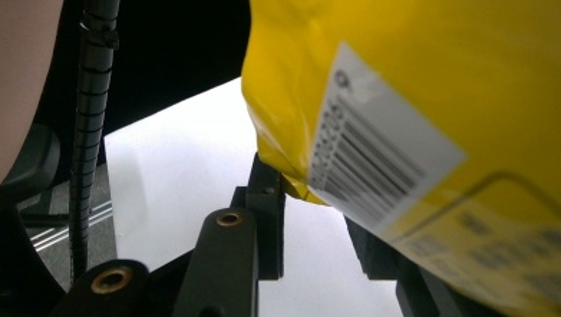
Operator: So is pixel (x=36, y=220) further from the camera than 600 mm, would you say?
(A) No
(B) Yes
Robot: (B) Yes
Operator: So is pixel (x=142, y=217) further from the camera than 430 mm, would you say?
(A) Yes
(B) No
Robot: (B) No
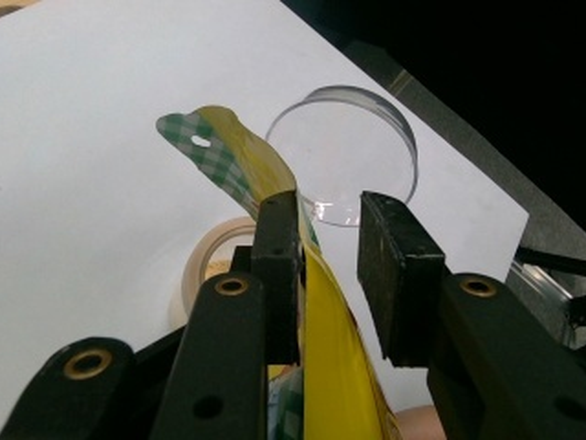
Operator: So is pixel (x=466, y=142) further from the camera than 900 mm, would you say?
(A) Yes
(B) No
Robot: (A) Yes
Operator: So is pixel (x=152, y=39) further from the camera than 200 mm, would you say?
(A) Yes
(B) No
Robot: (A) Yes
